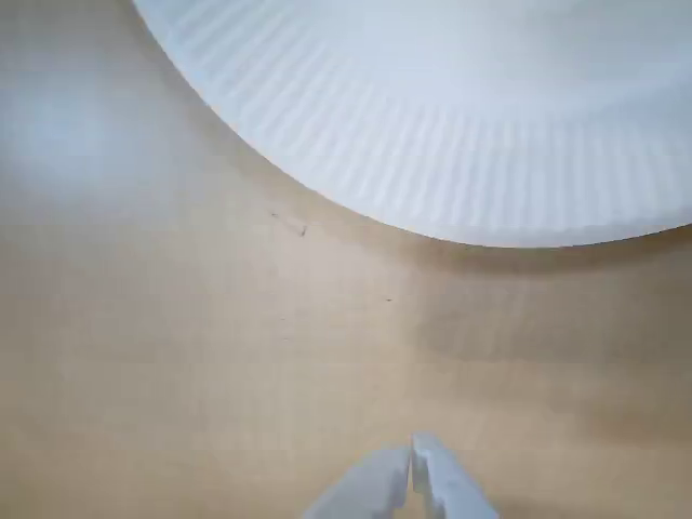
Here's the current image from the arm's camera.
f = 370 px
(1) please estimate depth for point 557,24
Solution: approximately 71 mm
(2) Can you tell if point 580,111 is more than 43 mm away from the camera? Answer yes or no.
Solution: yes
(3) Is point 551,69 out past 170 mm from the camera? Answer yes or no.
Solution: no
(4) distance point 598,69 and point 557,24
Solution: approximately 12 mm
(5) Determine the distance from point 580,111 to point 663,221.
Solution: approximately 26 mm
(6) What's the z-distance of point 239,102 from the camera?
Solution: approximately 75 mm
